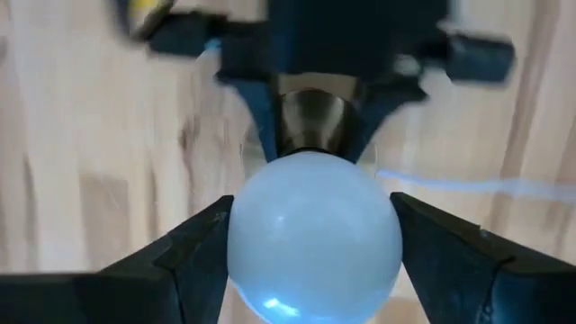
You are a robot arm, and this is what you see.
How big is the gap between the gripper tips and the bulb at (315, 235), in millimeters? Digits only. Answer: 25
